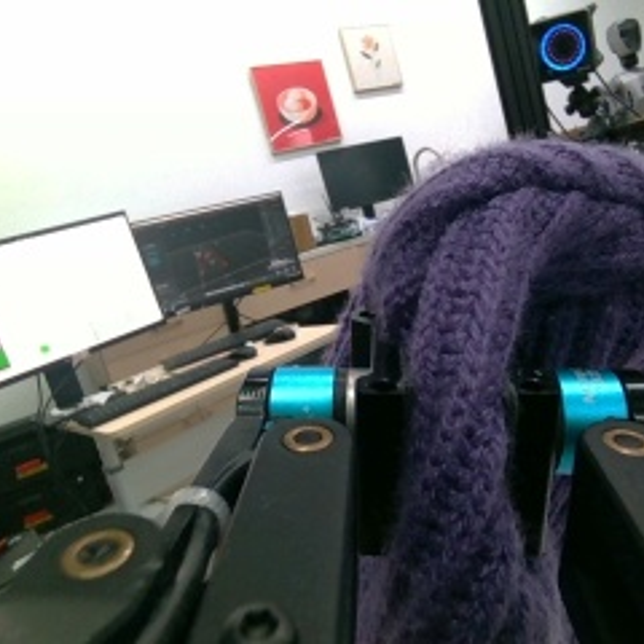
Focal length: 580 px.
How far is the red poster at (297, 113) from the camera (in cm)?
326.3
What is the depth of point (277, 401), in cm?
8.3
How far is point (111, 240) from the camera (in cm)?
169.3
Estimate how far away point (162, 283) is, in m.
1.875
